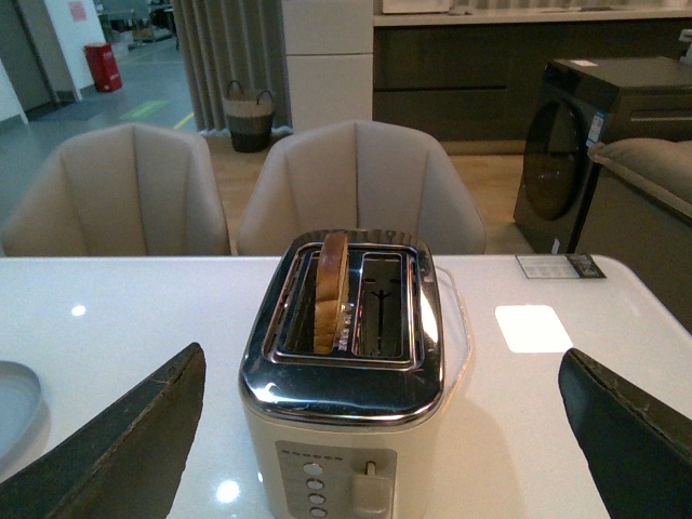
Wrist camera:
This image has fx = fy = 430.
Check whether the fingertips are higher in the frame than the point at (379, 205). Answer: No.
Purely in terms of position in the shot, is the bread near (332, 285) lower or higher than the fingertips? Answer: Higher.
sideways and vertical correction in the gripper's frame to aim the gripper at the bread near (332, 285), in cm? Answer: Left by 2.0 cm, then down by 11.9 cm.
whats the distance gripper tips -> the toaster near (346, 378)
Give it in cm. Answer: 20.6 cm.
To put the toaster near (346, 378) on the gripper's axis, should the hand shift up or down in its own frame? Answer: Down.
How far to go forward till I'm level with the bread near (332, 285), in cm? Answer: 21.6 cm.
